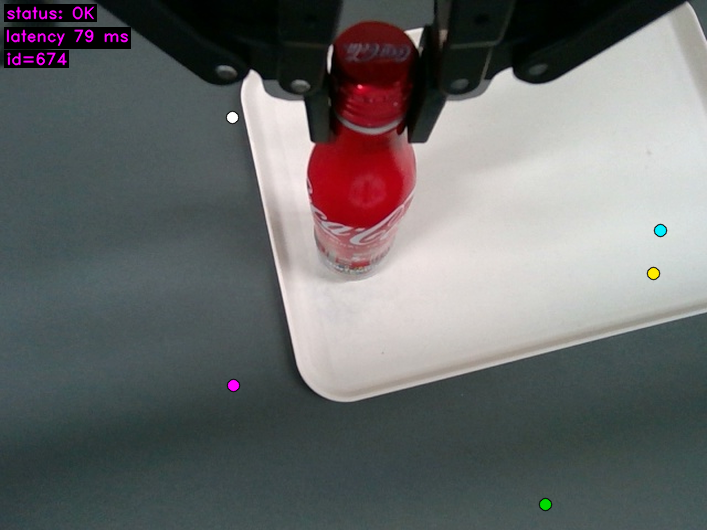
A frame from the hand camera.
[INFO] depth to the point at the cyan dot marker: 32.5 cm
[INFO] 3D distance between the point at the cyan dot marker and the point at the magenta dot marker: 34.1 cm
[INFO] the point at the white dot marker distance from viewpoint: 33.4 cm
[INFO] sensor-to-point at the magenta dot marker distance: 29.9 cm
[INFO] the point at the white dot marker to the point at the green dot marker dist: 36.4 cm
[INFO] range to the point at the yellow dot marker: 31.9 cm
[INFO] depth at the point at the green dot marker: 29.0 cm
